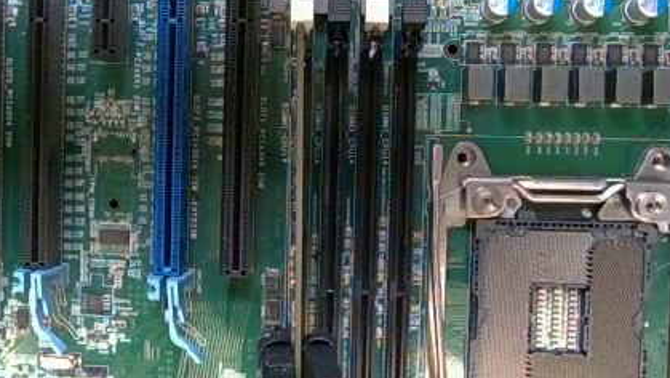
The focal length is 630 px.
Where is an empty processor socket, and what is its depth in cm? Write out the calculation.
Pixel: (566, 317)
Opposite edges: (475, 314), (642, 322)
Apparent size = sqrt((642 - 475)^2 + (322 - 314)^2) = 167 px
Real size: about 4.8 cm
Depth = focal length * real size / apparent size = 630 * 4.8 / 167 = 18.1 cm
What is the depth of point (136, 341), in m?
0.199
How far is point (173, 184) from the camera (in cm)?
19.0
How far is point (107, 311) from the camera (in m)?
0.199
